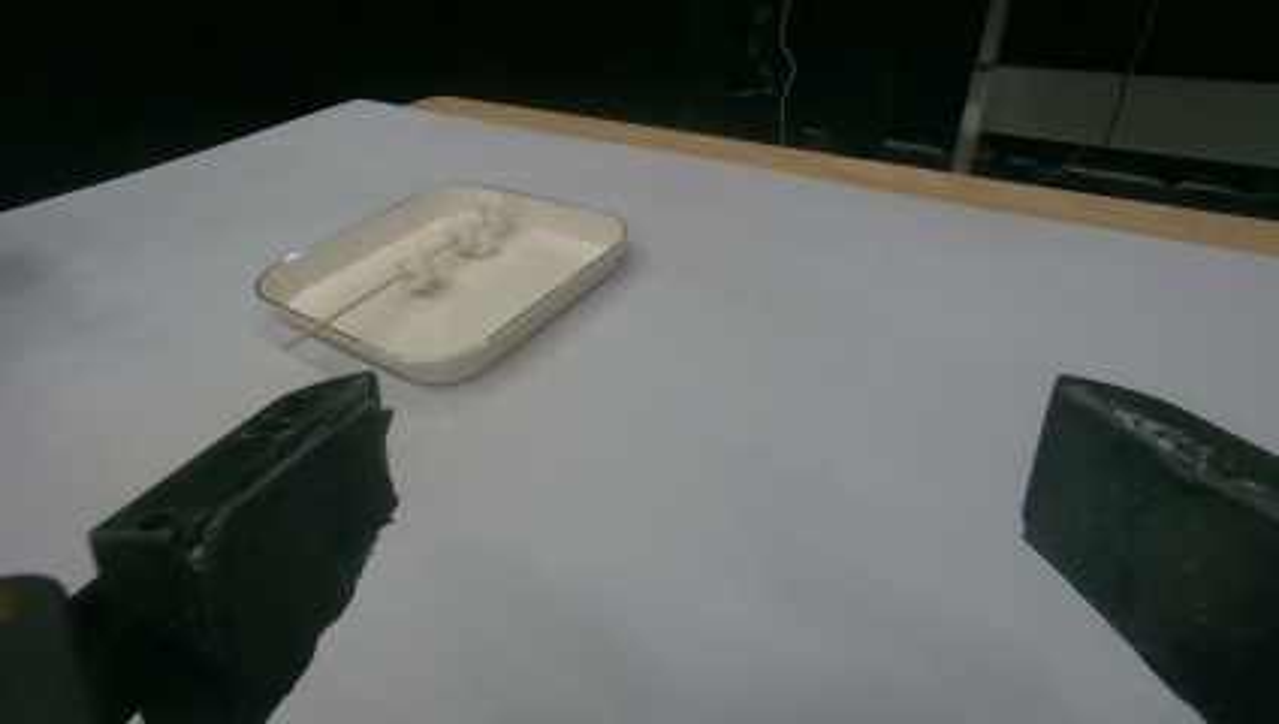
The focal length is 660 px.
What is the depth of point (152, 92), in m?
0.99
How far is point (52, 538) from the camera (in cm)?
22.7
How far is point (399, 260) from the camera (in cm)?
35.8
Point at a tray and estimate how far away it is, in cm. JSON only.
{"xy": [438, 333], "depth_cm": 30.9}
